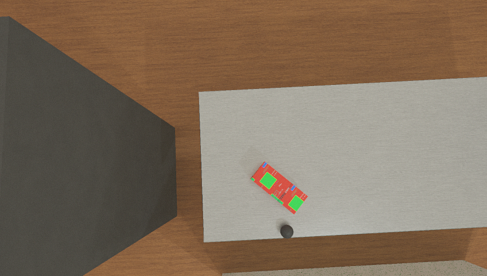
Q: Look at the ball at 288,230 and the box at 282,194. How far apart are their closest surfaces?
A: Roughly 1.6 in.
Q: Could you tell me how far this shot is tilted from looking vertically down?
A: Roughly 7°.
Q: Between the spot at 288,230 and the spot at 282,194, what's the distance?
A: Roughly 4.7 in.
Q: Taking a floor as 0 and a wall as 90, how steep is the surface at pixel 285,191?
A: Roughly 0°.
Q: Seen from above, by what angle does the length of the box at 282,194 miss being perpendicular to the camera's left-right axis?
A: Roughly 50°.
